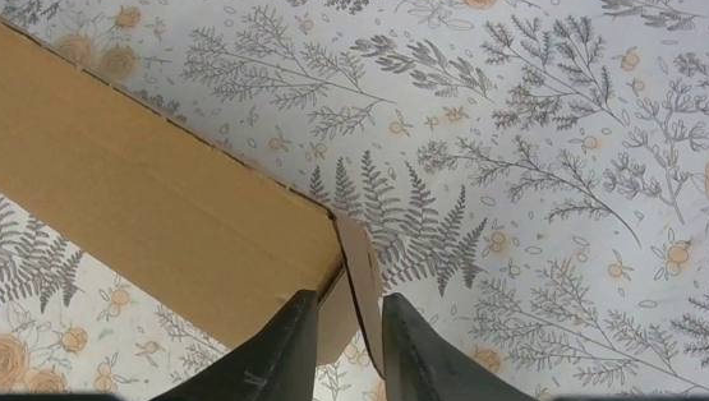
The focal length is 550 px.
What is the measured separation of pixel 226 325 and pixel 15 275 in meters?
0.29

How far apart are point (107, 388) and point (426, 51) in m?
0.33

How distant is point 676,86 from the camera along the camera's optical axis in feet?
1.28

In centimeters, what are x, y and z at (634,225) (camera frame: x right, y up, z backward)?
(18.7, -1.7, -37.0)

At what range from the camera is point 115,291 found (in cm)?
39.2

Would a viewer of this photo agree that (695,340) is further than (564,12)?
No

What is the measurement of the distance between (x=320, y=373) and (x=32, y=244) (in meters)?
0.24

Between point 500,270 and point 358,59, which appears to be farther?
point 358,59

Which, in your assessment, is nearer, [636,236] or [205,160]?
[205,160]

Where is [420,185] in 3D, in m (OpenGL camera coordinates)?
(0.046, 0.010, -0.390)

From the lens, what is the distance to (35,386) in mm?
380

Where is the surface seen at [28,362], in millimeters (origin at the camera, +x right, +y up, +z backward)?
(-234, -116, -385)

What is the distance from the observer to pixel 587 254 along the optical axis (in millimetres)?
368

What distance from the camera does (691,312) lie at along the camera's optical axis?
1.156 feet

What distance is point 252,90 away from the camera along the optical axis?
1.379 feet

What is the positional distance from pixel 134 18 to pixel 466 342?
35.5cm

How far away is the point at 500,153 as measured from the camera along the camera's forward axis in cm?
39.0

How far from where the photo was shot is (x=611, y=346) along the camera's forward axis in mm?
352

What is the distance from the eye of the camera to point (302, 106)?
413mm

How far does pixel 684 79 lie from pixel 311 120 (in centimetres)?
26.5

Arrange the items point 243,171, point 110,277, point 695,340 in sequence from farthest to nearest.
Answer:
point 110,277
point 695,340
point 243,171

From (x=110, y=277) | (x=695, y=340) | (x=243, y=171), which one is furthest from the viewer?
(x=110, y=277)
